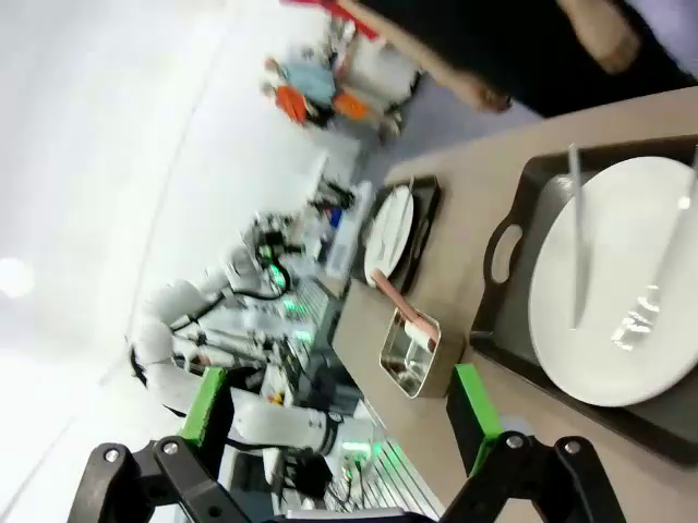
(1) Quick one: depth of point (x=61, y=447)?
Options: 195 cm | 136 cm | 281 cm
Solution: 281 cm
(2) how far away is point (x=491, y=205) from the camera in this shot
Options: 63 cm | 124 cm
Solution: 63 cm
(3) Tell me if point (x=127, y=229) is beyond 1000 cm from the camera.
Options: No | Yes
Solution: No
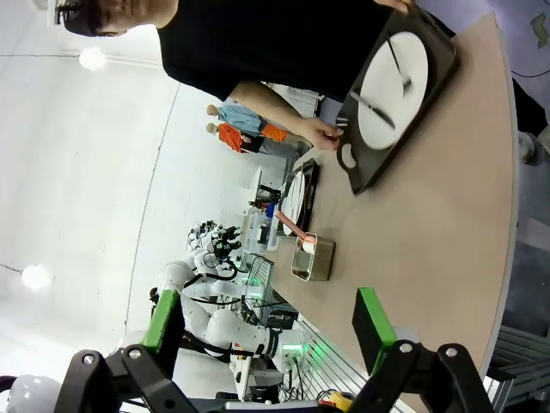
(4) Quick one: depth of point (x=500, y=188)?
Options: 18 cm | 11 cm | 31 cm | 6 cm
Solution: 31 cm
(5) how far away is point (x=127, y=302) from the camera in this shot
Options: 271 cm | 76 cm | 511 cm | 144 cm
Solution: 511 cm
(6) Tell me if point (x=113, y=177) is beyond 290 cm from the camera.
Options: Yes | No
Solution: Yes
